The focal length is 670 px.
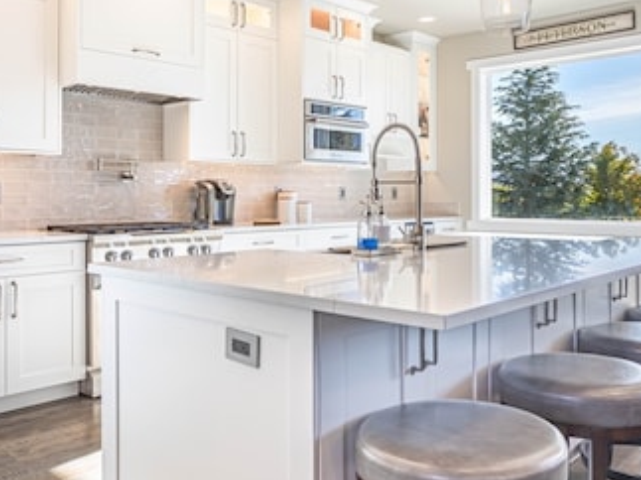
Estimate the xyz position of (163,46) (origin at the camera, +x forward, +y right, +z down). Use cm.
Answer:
(400, -96, -119)

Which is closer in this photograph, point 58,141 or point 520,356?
point 520,356

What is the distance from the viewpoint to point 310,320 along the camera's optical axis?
1.48 m

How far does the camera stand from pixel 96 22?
3.63 metres

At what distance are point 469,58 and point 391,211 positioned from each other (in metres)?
1.63

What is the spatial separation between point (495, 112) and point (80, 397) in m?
4.56

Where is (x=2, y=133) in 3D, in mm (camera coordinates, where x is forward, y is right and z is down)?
(3395, -1675, -560)

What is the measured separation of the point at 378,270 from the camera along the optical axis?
1.94 meters

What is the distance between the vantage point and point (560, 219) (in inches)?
239

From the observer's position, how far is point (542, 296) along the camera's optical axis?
1.59 meters

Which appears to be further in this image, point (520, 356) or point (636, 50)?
point (636, 50)

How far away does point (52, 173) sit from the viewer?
12.9 ft

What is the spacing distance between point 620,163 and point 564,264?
13.2 feet

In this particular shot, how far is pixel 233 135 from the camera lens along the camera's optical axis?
4.69 m

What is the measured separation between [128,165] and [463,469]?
3.51 m

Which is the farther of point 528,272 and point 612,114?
point 612,114

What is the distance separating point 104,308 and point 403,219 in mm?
4704

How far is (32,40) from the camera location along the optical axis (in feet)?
11.5

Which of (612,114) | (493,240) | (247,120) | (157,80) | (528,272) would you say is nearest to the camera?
(528,272)

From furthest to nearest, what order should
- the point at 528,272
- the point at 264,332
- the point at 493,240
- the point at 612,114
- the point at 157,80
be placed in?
the point at 612,114
the point at 157,80
the point at 493,240
the point at 528,272
the point at 264,332

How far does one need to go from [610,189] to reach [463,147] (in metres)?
1.37

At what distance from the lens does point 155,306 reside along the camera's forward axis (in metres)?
1.87

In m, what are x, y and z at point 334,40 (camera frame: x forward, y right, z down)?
(5.22, 0.10, -1.57)
